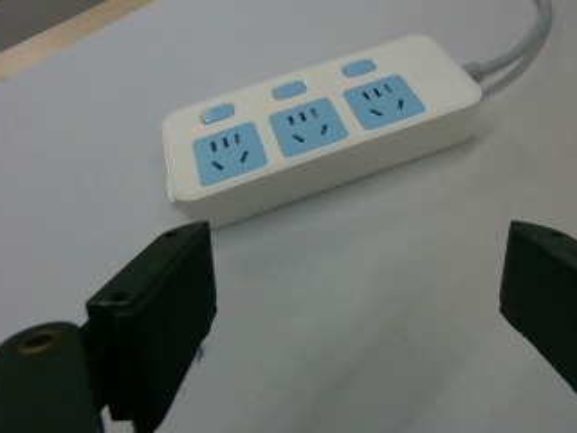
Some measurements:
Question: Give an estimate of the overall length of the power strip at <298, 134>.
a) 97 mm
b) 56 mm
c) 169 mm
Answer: c

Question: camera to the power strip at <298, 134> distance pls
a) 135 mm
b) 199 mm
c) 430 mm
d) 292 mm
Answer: b

